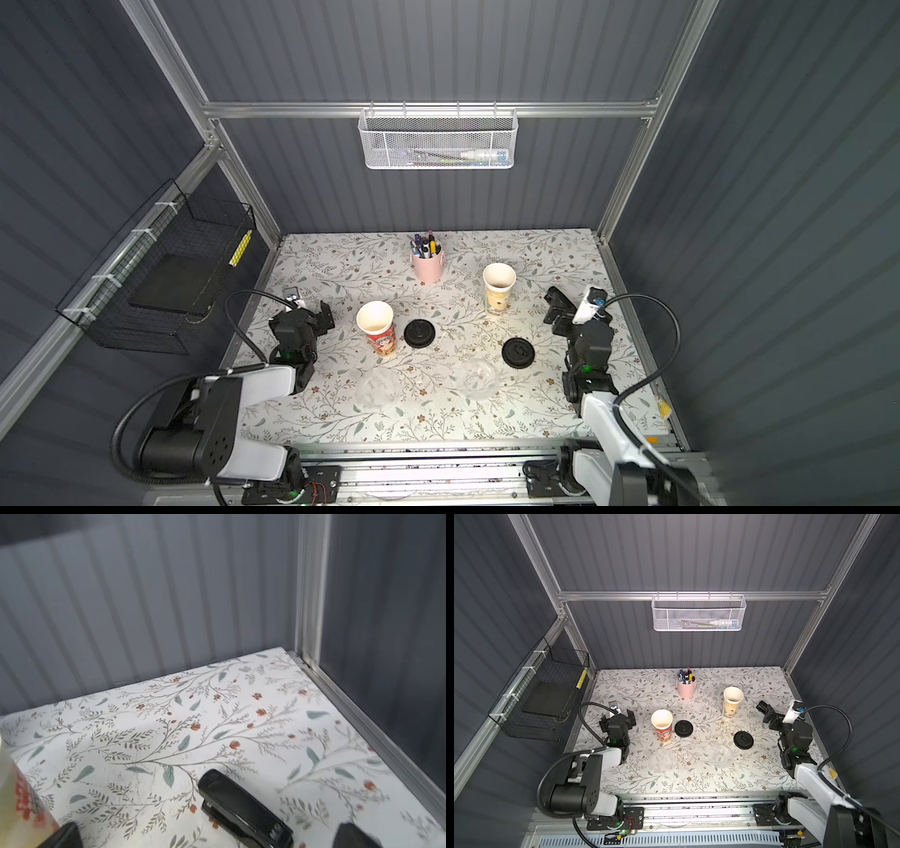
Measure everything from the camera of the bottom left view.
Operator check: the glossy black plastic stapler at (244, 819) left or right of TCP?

Right

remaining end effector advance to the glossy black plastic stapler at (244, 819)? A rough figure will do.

11 centimeters

